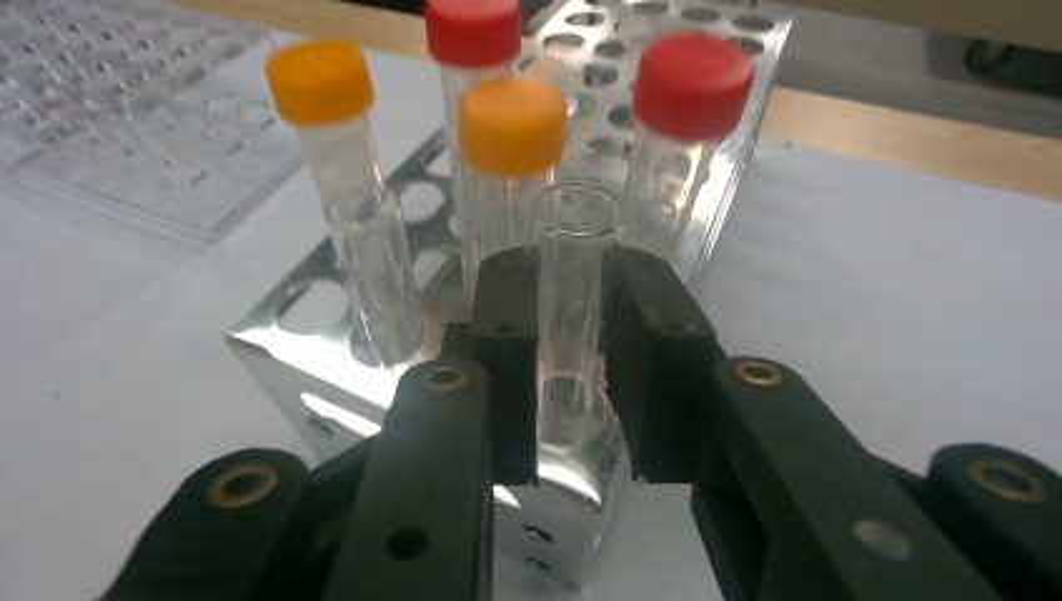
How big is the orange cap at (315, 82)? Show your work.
Actual size ≈ 2.0 cm
Endpoints: (274, 93), (367, 70)
Apparent size = √((367 - 274)² + (93 - 70)²) = 96 px
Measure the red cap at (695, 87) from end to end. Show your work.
Actual size ≈ 2.0 cm
Endpoints: (640, 71), (746, 102)
Apparent size = √((746 - 640)² + (102 - 71)²) = 110 px
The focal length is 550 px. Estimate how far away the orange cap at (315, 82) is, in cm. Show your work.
Depth = focal length · actual size / apparent size = 550 · 2.0 / 96 = 11.5 cm
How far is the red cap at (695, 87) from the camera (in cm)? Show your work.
Depth = focal length · actual size / apparent size = 550 · 2.0 / 110 = 10.0 cm
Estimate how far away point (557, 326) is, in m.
0.09
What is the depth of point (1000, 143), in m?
0.34
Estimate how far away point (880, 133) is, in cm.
34.7
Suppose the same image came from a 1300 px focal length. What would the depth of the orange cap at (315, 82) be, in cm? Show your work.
Depth = focal length · actual size / apparent size = 1300 · 2.0 / 96 = 27.1 cm
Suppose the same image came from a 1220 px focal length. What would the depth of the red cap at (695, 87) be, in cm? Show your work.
Depth = focal length · actual size / apparent size = 1220 · 2.0 / 110 = 22.2 cm
